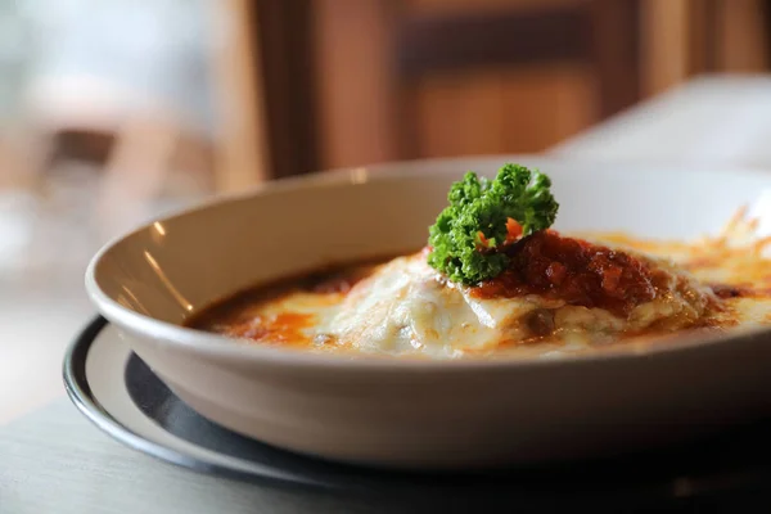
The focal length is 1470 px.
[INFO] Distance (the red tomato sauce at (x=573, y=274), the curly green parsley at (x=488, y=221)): 0.028 metres
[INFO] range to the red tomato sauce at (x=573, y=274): 0.415 metres
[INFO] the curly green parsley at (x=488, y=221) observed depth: 0.416 metres
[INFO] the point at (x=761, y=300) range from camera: 0.440 metres
